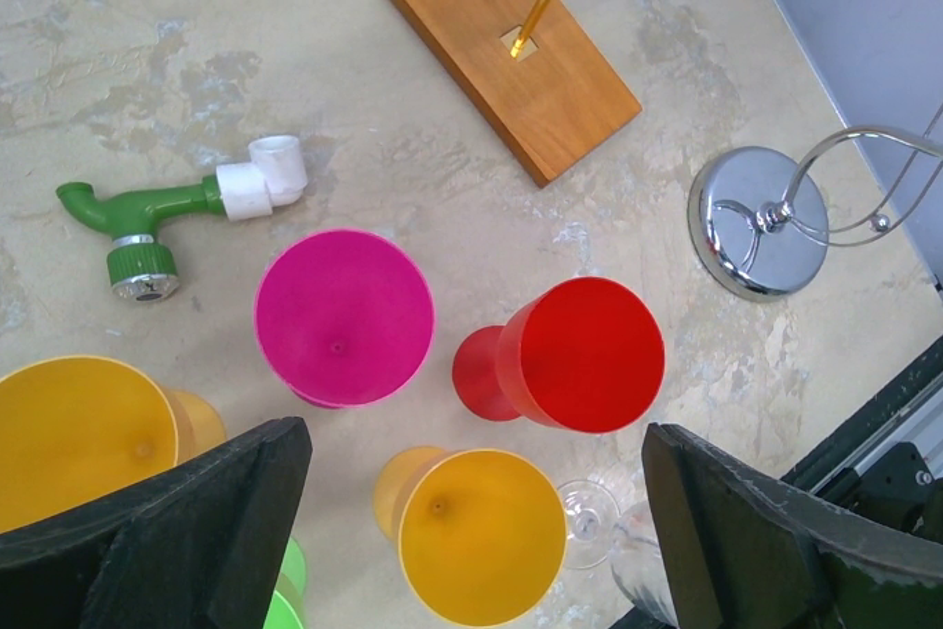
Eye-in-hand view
the spot where the red cup @ column 563, row 368 is: what camera-relative move (left/right, up/down, forward/back) gets the pink cup @ column 343, row 311 there? A rough figure will do. Right 14 cm; down 4 cm; forward 3 cm.
Out of reach or not: with a 16 cm straight-line reach from the fingertips, is the yellow cup @ column 76, row 428 out of reach? Yes.
